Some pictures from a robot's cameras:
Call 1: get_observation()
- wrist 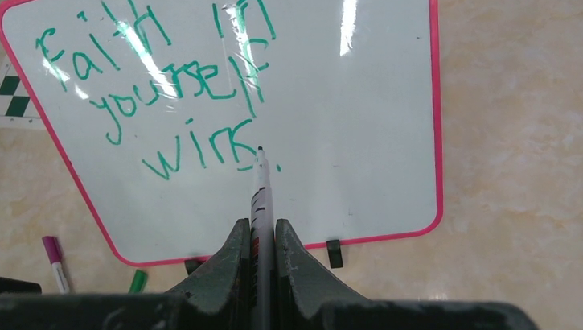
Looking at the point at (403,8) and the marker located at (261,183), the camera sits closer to the marker located at (261,183).
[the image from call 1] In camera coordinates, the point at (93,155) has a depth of 0.327 metres.
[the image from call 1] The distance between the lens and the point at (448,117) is 0.399 metres.
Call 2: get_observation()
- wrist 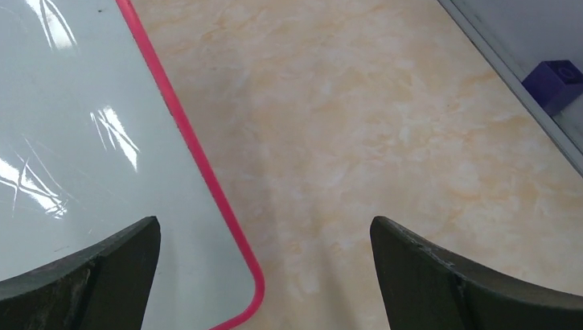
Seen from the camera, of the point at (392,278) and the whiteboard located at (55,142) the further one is the whiteboard located at (55,142).
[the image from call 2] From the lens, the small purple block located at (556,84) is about 0.307 metres away.
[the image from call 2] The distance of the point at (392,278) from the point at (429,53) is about 0.270 metres.
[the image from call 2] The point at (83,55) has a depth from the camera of 0.158 metres.
